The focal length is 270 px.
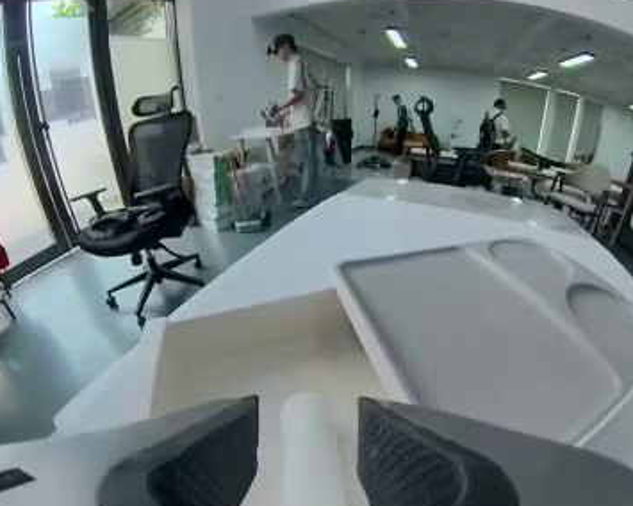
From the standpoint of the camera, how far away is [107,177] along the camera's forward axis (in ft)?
7.539

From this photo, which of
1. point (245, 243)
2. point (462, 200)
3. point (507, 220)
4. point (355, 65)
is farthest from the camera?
point (355, 65)

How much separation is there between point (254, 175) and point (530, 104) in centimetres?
700.5

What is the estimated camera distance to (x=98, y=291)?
1516 mm

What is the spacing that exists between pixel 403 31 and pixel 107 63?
454.1 cm

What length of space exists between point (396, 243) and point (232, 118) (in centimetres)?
367.8

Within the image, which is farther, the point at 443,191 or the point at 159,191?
the point at 159,191

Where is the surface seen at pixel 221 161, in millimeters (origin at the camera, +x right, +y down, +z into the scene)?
(-818, -810, 2233)

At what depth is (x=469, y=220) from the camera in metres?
0.574

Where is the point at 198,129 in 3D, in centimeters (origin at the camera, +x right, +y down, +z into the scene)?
(-143.6, -154.8, 303.7)

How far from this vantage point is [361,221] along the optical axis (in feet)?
1.917

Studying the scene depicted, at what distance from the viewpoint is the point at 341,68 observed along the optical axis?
5.706m

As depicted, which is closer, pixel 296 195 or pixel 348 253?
pixel 348 253

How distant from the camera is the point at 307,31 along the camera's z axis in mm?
4301

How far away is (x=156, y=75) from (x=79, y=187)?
1.579 meters

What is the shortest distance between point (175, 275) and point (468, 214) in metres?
1.465

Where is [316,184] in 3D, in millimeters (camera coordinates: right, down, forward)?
(1, -725, 2811)

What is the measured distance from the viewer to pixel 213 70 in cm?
292.1

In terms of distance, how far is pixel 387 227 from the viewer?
54.8cm

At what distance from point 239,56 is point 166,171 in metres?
2.874

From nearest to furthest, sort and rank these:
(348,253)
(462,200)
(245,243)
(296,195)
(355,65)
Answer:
(348,253), (462,200), (245,243), (296,195), (355,65)

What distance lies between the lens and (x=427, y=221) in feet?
1.858

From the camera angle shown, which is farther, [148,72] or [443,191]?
[148,72]
